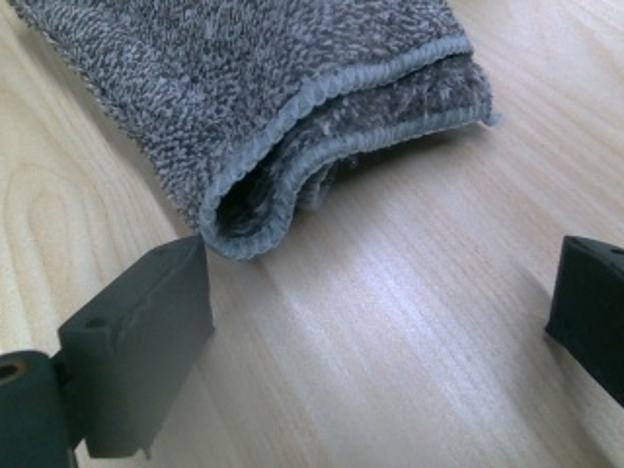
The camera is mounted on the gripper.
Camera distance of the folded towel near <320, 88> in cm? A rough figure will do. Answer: About 9 centimetres.
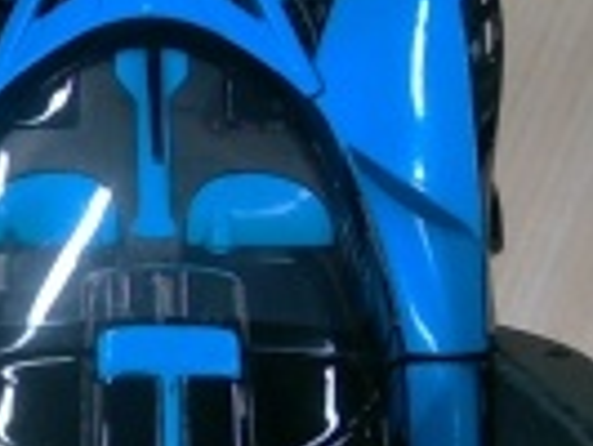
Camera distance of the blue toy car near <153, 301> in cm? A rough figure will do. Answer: About 7 centimetres.
